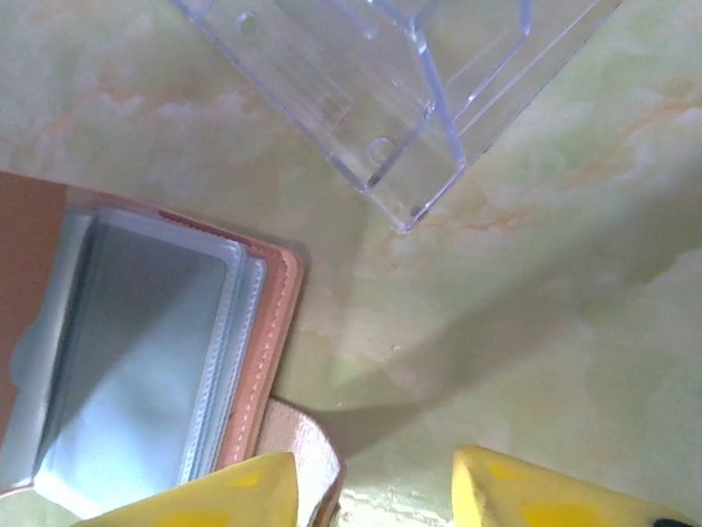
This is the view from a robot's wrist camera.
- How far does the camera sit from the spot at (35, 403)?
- 0.155 m
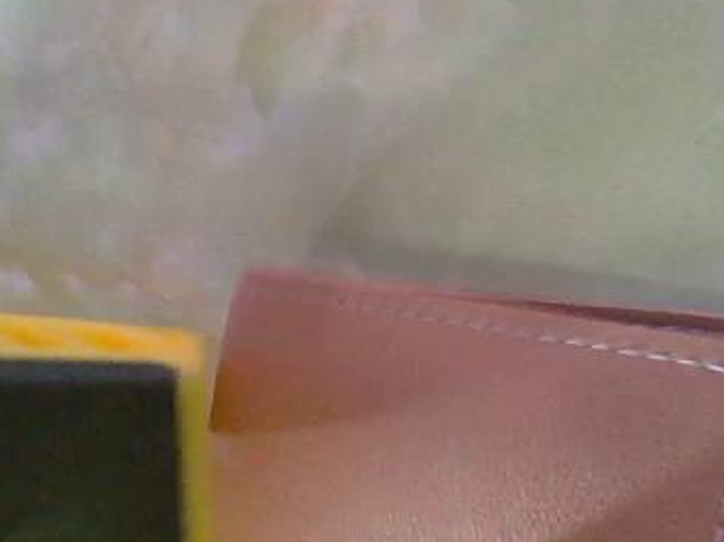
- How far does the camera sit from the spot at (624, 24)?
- 0.112 m
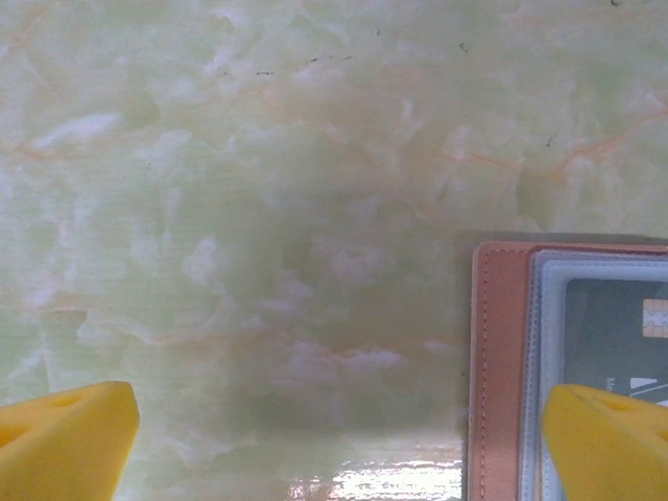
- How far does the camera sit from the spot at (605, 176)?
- 0.134 m
